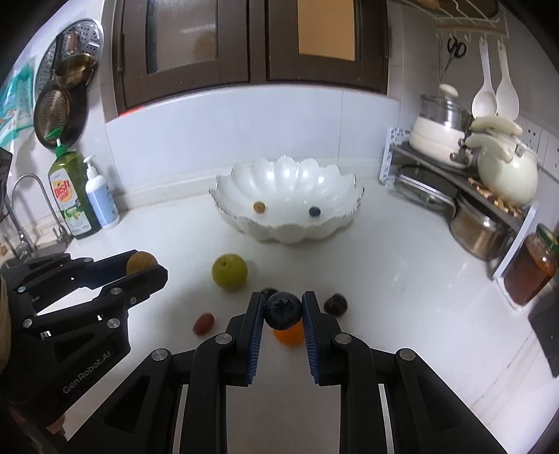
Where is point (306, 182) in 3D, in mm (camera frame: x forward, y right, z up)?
(485, 56, 134)

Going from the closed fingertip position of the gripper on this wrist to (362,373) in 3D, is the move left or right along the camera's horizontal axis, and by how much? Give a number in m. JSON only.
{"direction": "right", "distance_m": 0.024}

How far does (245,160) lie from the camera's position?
0.496 m

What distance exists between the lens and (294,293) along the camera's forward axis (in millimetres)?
284

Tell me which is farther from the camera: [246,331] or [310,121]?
[310,121]

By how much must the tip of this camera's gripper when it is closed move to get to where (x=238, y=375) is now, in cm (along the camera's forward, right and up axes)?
(-6.5, -1.7, -1.2)

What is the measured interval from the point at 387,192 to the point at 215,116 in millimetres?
469

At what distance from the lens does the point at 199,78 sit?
38.9 cm

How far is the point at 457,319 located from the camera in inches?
8.86

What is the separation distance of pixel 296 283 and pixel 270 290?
49 mm

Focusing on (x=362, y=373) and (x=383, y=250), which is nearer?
(x=362, y=373)

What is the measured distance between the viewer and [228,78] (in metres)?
0.408

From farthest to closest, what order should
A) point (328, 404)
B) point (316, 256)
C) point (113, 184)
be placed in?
point (113, 184)
point (316, 256)
point (328, 404)

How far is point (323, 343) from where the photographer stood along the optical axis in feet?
0.247

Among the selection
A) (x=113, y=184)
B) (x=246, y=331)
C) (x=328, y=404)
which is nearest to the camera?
(x=246, y=331)

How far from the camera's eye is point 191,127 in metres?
0.414

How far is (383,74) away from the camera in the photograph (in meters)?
0.445

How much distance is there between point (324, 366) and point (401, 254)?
0.333m

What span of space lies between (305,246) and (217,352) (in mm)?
298

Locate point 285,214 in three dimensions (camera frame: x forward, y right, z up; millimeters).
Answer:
(419, 5, 49)

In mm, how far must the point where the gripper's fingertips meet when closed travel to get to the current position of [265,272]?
187

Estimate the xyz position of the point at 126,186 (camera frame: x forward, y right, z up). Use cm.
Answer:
(45.3, -41.7, 14.4)

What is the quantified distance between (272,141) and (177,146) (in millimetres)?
230

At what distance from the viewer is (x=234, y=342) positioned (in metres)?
0.076

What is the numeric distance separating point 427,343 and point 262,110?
53.4 centimetres

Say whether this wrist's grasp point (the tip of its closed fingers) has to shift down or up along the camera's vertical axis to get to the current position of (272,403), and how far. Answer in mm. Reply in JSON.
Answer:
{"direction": "down", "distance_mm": 128}

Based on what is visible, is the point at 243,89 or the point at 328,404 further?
the point at 243,89
